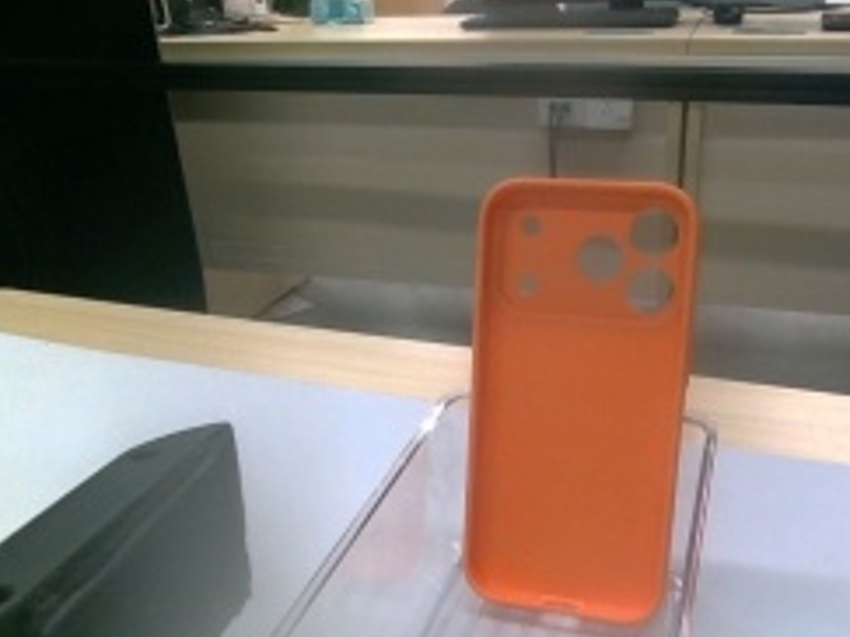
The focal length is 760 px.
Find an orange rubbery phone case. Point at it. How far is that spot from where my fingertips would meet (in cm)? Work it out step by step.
Where the fingertips would meet: at (597, 456), depth ≈ 11.2 cm
Orange rubbery phone case: at (585, 243), depth ≈ 26.3 cm
Ahead = object depth − fingertip depth = 26.3 − 11.2 = 15.1 cm
Right of the fingertips ≈ 0.8 cm
Down from the fingertips ≈ -6.3 cm
Straight-line distance = √(ahead² + right² + down²) = √(15.1² + 0.8² + (-6.3)²) = 16.4 cm
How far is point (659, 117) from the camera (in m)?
1.342
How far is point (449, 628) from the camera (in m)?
0.280
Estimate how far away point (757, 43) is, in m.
1.198
